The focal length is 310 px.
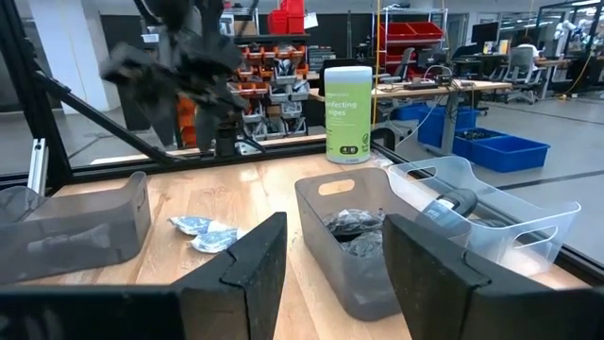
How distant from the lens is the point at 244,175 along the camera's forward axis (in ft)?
2.210

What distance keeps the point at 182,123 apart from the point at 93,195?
2.278 m

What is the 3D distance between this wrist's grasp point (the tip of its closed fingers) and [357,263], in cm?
17.1

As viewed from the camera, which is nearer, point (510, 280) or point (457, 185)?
point (510, 280)

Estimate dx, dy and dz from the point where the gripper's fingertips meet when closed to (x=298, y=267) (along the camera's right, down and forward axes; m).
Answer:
(-0.015, 0.097, 0.259)

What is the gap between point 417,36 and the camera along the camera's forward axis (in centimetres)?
441.6

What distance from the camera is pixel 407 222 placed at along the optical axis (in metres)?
0.095

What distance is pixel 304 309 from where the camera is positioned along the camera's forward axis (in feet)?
1.017

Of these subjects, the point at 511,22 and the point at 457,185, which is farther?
the point at 511,22

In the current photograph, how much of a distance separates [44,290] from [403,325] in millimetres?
311

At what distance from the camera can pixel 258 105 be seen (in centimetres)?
237.2

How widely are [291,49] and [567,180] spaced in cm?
243.0

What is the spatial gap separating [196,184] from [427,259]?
61.5 cm

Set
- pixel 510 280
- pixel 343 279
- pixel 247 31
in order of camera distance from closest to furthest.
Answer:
pixel 510 280 → pixel 343 279 → pixel 247 31

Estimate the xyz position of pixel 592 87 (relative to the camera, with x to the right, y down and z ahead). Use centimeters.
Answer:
(494.5, -144.9, 515.6)

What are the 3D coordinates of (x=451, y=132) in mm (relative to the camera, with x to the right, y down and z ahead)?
(1469, -390, 2991)

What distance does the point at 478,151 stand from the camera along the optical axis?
2818mm

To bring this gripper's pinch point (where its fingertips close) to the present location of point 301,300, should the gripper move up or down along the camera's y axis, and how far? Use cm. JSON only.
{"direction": "down", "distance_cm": 11.7}

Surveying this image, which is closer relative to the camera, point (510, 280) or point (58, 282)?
point (510, 280)

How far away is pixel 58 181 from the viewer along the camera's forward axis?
642mm

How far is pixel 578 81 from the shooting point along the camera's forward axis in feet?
16.753

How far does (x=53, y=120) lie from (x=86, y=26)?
4.186 m

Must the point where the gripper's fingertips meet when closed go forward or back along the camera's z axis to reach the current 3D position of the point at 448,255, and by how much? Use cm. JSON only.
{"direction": "back", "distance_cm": 3.8}

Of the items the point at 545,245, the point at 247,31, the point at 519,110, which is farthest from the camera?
the point at 519,110

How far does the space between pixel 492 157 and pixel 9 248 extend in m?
3.098

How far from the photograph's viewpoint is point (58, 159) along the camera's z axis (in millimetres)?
636

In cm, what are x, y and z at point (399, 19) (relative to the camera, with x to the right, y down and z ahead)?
(156.8, -246.8, 488.9)
